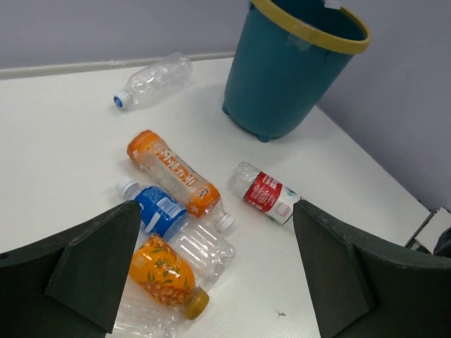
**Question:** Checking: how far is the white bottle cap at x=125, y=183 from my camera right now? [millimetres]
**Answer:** Looks like 430mm.

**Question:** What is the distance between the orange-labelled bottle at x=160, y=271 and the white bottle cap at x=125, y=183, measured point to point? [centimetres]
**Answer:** That's roughly 16cm.

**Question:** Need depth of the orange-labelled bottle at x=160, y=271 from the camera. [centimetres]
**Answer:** The orange-labelled bottle at x=160, y=271 sits about 34cm away.

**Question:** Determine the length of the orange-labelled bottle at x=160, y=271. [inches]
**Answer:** Maybe 4in.

